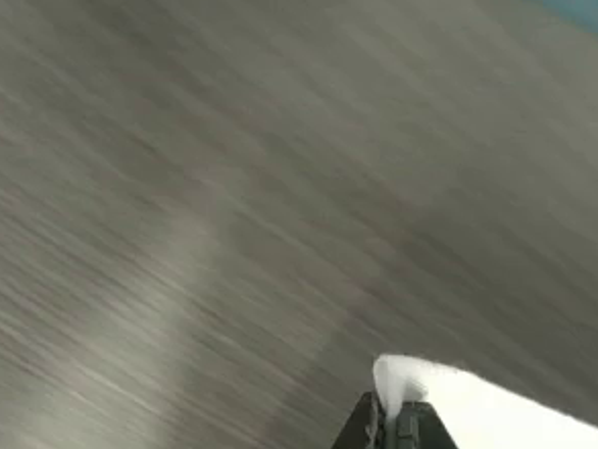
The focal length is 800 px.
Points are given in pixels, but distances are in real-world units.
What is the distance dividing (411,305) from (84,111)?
0.513ft

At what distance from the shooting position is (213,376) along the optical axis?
34.5cm

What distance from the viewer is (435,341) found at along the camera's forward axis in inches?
14.29

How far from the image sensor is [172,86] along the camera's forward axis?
1.087ft

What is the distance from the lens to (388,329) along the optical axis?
0.36 meters

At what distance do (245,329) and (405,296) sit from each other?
0.237ft

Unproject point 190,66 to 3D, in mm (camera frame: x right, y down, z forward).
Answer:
(-41, -61, 332)

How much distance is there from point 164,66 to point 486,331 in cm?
18.2

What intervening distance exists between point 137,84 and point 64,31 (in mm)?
31

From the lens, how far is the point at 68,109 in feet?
1.06

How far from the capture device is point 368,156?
349 mm

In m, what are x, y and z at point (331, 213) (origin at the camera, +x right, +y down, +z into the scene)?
(0.015, -0.004, 0.348)

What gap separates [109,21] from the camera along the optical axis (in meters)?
0.33

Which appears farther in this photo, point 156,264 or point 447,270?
point 447,270

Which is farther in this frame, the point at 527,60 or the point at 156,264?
the point at 527,60

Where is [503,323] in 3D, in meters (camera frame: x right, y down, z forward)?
(0.096, 0.046, 0.369)

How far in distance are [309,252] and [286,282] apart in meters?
0.02

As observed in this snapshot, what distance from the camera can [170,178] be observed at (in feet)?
1.09

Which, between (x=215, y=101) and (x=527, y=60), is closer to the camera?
(x=215, y=101)

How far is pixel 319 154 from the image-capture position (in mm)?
345

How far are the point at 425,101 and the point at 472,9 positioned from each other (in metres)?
0.04
